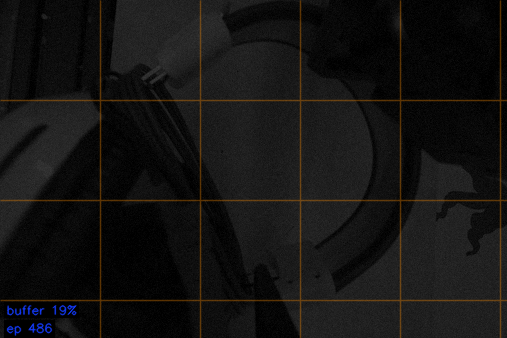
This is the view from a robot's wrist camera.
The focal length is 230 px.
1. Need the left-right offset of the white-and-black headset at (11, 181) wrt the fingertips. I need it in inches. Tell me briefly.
For the white-and-black headset at (11, 181): 2.9 in left.
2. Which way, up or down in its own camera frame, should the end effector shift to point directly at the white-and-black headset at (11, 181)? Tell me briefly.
That's a move up.
